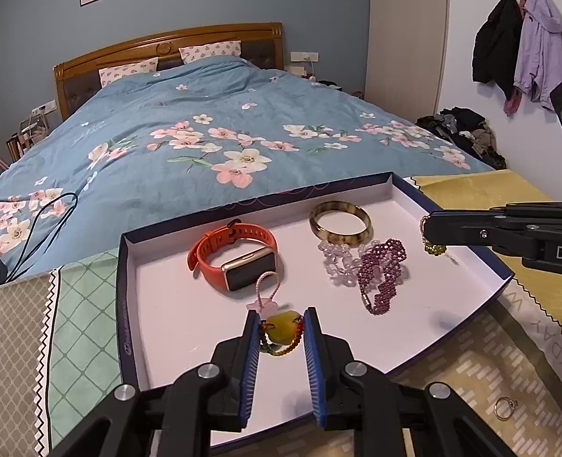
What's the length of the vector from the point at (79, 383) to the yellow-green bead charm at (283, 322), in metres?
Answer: That's roughly 0.158 metres.
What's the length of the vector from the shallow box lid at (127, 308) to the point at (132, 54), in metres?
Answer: That's roughly 2.115 metres.
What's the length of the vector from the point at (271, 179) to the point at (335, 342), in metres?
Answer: That's roughly 0.411 metres.
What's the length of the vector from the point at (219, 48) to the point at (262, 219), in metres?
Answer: That's roughly 1.871 metres.
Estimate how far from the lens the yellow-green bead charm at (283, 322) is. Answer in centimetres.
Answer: 11.8 centimetres or so.
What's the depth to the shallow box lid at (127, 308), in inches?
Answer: Around 6.8 inches.
